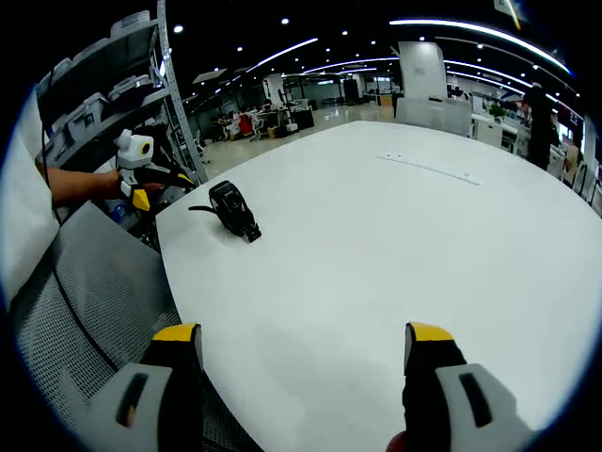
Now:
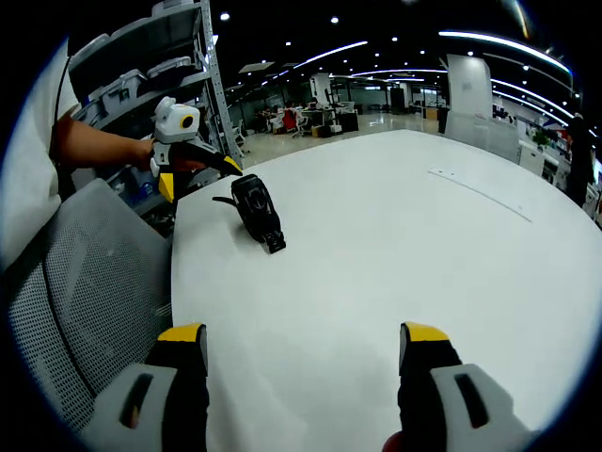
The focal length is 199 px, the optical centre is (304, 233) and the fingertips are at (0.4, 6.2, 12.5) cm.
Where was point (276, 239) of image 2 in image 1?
[252, 230]
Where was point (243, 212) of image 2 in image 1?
[222, 213]
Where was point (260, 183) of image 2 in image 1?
[233, 186]
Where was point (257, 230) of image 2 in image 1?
[236, 225]
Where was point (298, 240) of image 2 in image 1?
[274, 232]
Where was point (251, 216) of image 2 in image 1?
[230, 215]
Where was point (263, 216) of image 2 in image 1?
[239, 213]
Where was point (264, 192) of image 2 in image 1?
[238, 194]
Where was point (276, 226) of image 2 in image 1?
[250, 220]
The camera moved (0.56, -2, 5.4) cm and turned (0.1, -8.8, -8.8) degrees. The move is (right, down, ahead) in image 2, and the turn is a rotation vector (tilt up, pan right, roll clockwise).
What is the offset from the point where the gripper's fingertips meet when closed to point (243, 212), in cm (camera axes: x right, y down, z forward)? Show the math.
In image 1: (222, 213)
Lens distortion: too large to triangulate
Estimated depth ~ 27.8 cm
Right of the camera ~ -8.9 cm
Down from the camera ~ -3.0 cm
From the fingertips = (right, down, depth) - fingertips = (-8.9, -3.0, 27.8) - (0.4, 6.2, 12.5) = (-9.3, -9.2, 15.3) cm
Between the fingers? no
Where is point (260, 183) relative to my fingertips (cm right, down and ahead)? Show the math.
In image 1: (233, 186)
Lens distortion: too large to triangulate
Estimated depth ~ 26.8 cm
Right of the camera ~ -6.2 cm
Down from the camera ~ -7.0 cm
From the fingertips = (right, down, depth) - fingertips = (-6.2, -7.0, 26.8) - (0.4, 6.2, 12.5) = (-6.6, -13.2, 14.3) cm
Between the fingers? no
